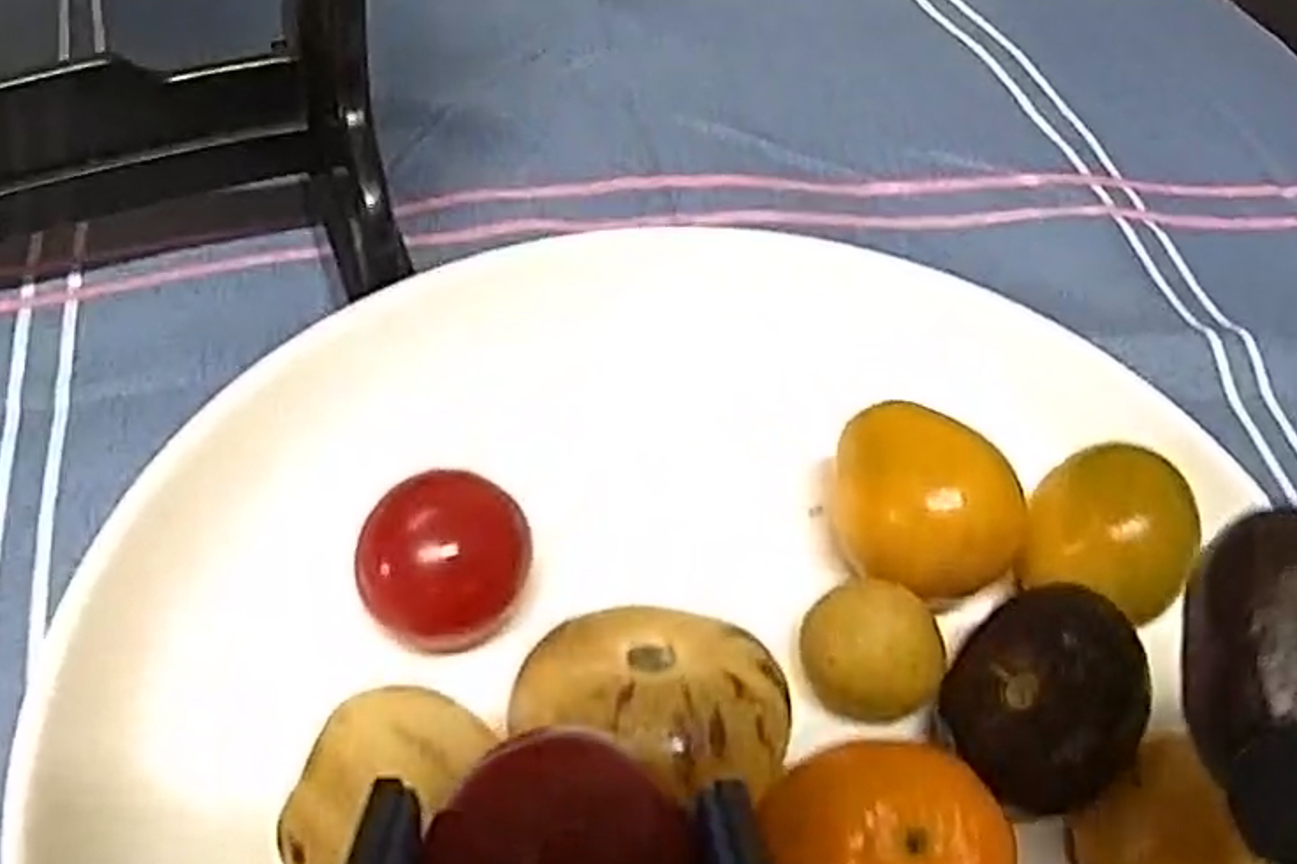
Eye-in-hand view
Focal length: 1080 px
Compared to 60 mm, is the red round fruit located at 440,546 wider?
Answer:
no
Seen from the camera, which is farther off, the white plate or the red round fruit located at 440,546?
Answer:
The white plate is more distant.
